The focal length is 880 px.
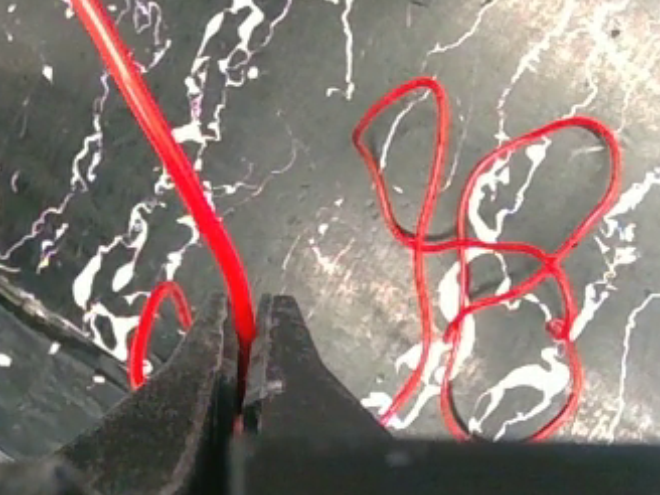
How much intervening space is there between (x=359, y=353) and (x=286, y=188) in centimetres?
7.7

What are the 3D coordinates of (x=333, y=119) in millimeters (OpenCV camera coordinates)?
(1, -54, 368)

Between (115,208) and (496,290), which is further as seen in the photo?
(115,208)

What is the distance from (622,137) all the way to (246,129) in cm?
15.5

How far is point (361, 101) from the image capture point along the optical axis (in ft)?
1.197

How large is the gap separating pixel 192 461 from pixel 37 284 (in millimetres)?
355

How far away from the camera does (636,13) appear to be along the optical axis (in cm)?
33.8

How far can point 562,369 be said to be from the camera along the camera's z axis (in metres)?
0.362

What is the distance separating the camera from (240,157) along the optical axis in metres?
0.379

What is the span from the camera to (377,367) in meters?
0.378

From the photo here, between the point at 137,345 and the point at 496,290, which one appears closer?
the point at 496,290

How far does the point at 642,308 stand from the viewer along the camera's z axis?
35.2 centimetres

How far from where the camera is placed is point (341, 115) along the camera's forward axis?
36.7 centimetres

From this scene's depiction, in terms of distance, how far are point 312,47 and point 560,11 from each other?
10.1 cm

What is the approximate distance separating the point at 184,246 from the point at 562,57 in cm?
17.9

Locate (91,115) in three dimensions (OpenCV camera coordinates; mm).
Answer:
(-109, -60, 391)

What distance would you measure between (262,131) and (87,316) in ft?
0.396

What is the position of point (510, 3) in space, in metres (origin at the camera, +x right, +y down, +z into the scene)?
(0.072, -0.098, 0.347)

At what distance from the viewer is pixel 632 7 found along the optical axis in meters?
0.338

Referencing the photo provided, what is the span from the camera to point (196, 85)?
1.243 feet
